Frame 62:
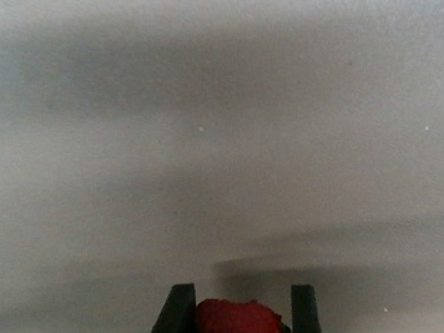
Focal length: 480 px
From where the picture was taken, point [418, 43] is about 13.5 centimetres away.
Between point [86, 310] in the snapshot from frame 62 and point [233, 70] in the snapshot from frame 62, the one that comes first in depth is point [233, 70] in the snapshot from frame 62.
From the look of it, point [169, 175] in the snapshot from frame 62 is 15.9 centimetres from the camera.
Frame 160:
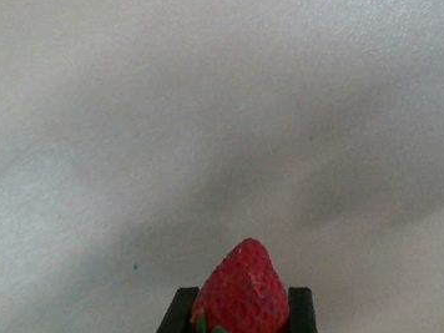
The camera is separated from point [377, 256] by 20.3 centimetres.
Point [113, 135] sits 21.2 centimetres from the camera.
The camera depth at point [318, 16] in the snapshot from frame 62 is 13.7 centimetres.
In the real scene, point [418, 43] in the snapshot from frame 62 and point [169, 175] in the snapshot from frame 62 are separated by 8.7 centimetres, point to point.
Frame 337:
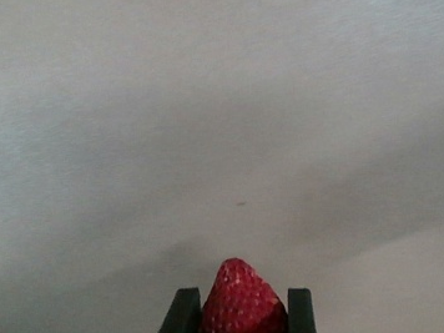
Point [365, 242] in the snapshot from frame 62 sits 15.8 centimetres from the camera.
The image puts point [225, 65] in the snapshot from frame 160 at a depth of 19.5 centimetres.
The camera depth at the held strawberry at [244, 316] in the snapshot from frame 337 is 14.7 centimetres.
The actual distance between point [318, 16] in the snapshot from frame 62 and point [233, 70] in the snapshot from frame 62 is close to 3.0 centimetres.
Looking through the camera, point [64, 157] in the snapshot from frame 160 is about 21.8 centimetres away.
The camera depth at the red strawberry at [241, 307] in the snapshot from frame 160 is 13.6 centimetres.
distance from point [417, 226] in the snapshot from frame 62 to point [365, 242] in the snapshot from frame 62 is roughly 1.8 centimetres
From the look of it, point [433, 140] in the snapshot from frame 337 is 20.6 centimetres from the camera.
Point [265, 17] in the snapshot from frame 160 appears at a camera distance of 18.7 centimetres.
